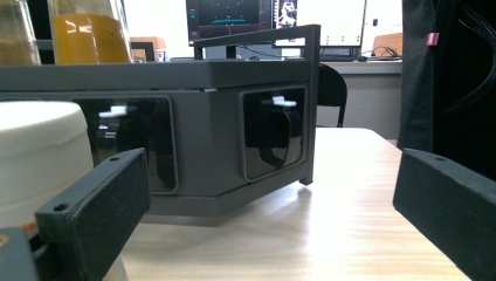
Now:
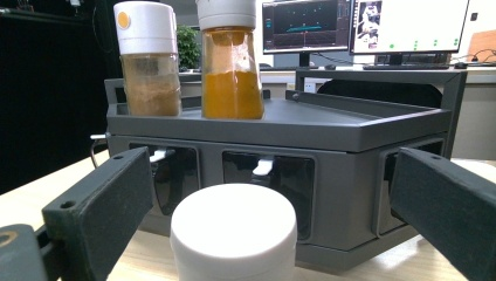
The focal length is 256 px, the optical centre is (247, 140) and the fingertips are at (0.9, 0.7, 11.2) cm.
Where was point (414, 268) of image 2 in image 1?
[290, 211]
